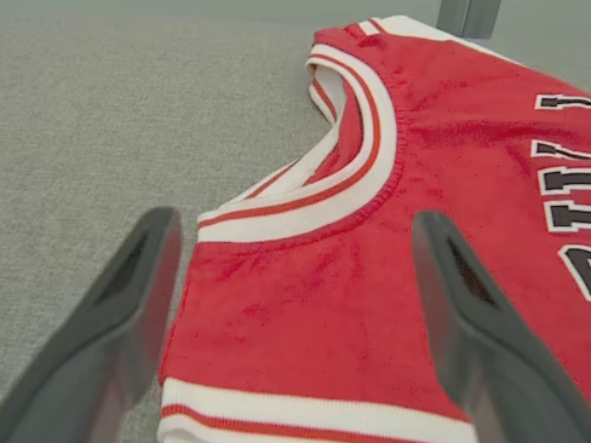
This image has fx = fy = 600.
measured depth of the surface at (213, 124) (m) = 0.306
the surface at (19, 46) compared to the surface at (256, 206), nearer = surface at (256, 206)
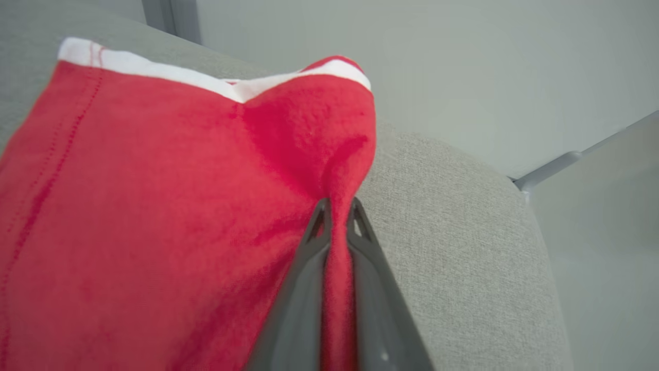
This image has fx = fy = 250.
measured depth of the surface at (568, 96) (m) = 0.524
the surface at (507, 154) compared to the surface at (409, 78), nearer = surface at (409, 78)
